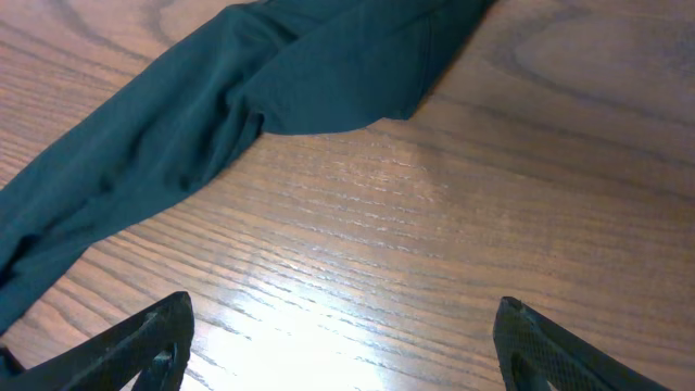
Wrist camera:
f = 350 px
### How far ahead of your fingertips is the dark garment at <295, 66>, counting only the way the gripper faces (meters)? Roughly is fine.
I'd say 0.16 m.

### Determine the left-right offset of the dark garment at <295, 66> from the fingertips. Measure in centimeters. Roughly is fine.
About 3 cm to the left, I think.

